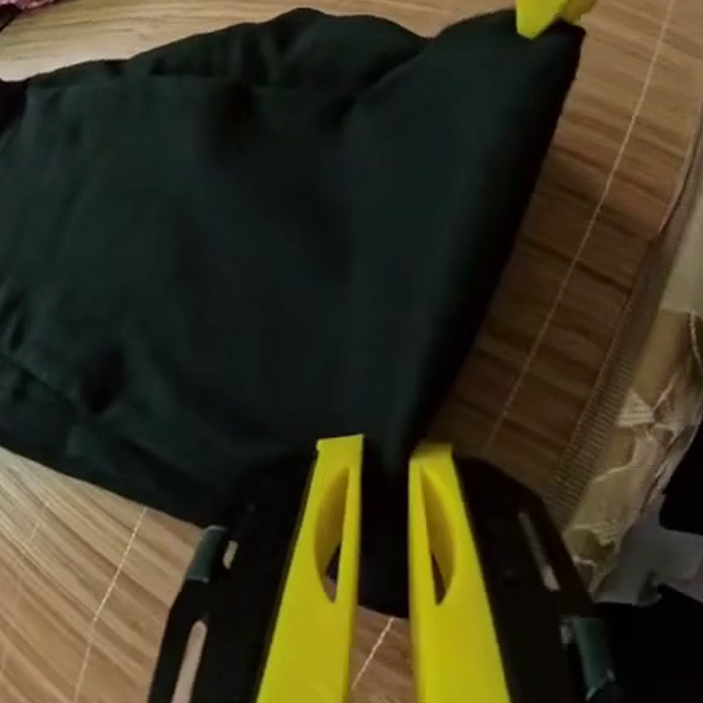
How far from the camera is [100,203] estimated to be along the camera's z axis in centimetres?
22.8

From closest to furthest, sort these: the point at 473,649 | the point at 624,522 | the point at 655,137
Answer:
1. the point at 473,649
2. the point at 624,522
3. the point at 655,137

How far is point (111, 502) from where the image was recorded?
20.1 centimetres

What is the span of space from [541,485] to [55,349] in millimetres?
240

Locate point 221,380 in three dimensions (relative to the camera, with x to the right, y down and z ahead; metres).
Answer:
(-0.056, 0.011, 0.191)

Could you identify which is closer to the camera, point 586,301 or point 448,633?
point 448,633

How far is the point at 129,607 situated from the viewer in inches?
7.19

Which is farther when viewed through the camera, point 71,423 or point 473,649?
point 71,423

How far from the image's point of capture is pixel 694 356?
0.584ft

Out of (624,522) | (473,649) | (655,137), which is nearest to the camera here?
(473,649)

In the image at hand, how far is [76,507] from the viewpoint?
20.4 cm

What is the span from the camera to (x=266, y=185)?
0.689ft

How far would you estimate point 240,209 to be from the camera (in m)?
0.209

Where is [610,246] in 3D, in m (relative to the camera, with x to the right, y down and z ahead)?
(0.115, -0.052, 0.186)

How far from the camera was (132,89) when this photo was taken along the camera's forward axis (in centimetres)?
24.7

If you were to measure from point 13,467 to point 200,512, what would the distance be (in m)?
0.141

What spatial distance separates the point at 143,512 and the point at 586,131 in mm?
288

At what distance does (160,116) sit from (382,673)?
0.997 feet

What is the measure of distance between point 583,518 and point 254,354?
15.2cm

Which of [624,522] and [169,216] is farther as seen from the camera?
[169,216]

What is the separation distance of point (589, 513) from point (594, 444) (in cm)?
2.9

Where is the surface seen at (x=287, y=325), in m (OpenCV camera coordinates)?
(-0.027, -0.011, 0.191)

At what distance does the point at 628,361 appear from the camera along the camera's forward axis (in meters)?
0.173
